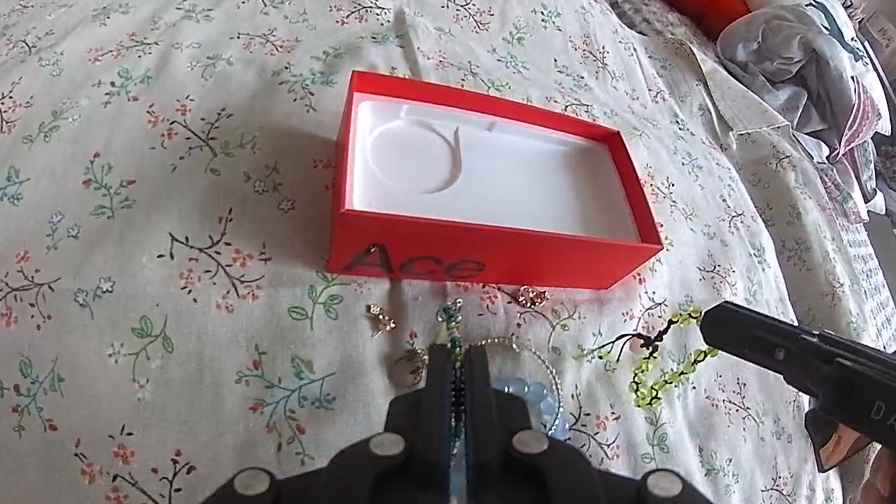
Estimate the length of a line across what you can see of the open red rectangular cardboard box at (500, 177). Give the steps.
Real size ≈ 10.8 cm
Opposite edges: (492, 285), (507, 99)
Size in pixels = sqrt((507 - 492)^2 + (285 - 99)^2) = 187 px
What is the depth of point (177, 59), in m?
0.23
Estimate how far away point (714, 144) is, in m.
0.49
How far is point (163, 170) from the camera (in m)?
0.20
